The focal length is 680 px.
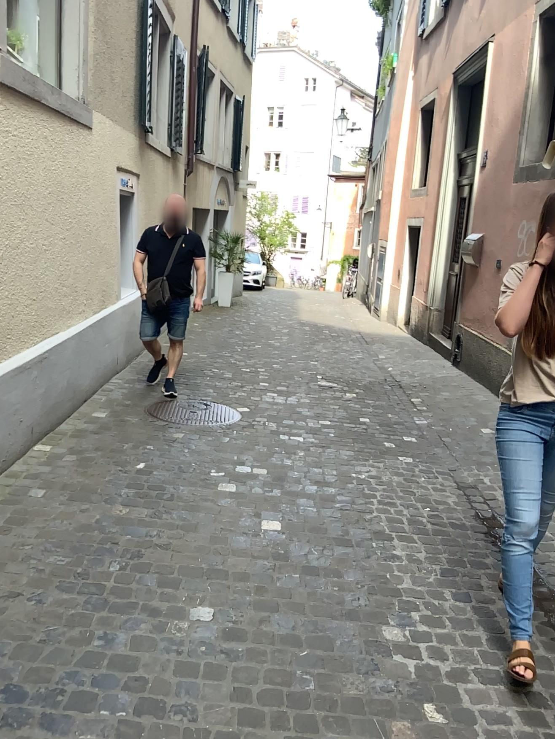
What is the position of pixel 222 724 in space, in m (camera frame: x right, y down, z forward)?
(-0.16, 1.01, 1.95)

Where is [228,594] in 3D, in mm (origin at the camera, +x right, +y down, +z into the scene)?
(-187, 866, 2611)

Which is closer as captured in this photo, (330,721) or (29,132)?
(330,721)

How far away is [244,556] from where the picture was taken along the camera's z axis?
2.92 metres

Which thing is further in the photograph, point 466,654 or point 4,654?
point 466,654

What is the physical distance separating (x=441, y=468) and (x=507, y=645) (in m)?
1.90

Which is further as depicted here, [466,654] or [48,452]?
[48,452]

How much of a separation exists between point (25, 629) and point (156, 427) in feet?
7.80

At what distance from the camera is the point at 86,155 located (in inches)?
193

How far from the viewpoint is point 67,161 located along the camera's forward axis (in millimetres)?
4406

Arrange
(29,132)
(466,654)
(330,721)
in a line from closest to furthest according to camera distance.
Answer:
(330,721) → (466,654) → (29,132)

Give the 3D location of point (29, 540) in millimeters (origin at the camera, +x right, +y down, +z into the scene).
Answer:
(-1040, 719, 2833)

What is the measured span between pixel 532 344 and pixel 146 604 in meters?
1.68

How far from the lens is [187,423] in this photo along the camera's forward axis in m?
4.72

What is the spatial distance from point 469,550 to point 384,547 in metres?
0.41

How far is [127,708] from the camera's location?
196 centimetres

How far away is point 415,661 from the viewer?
2338 mm

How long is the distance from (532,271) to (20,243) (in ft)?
8.59

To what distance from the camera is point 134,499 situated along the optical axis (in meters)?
3.37

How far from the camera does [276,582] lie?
2745 mm

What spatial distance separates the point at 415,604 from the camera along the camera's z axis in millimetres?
2692

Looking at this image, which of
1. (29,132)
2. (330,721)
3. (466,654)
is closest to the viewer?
(330,721)

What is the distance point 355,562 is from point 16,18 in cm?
342
